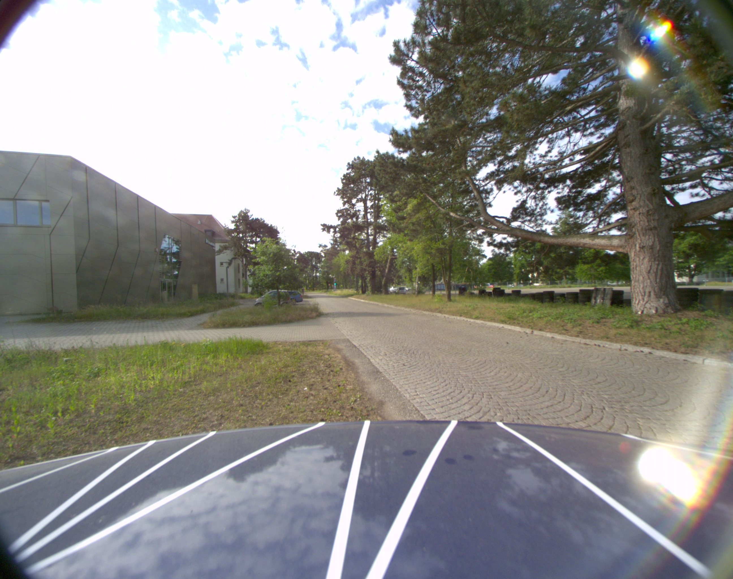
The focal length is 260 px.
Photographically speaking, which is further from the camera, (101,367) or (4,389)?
(101,367)

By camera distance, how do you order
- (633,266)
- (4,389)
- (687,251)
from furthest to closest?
(687,251) > (633,266) > (4,389)

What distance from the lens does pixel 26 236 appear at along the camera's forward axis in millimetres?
15724

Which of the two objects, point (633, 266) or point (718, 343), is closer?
point (718, 343)

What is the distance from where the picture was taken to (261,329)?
10.9m

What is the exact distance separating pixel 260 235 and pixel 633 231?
5192 cm

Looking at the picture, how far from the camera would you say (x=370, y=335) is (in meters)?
8.87

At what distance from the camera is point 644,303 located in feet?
24.9

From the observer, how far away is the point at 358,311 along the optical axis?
58.9ft

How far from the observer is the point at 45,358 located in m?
5.81

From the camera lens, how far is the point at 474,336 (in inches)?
325

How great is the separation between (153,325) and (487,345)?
47.3 feet

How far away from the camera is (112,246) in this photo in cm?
1950

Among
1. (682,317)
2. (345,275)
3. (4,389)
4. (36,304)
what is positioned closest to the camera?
(4,389)

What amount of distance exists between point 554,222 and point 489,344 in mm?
10570

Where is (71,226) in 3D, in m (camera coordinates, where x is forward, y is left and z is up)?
(16.26, 18.70, 4.13)

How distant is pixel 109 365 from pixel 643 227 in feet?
46.5

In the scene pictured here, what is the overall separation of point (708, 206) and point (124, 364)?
15.2 m

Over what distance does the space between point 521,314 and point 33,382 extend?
13815 mm

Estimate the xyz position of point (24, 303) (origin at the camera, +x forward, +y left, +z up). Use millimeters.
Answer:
(15694, 20944, -689)

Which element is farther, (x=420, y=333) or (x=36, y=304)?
(x=36, y=304)

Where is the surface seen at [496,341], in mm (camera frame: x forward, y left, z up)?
(7508, -3755, -1425)

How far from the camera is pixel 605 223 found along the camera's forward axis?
1259 centimetres
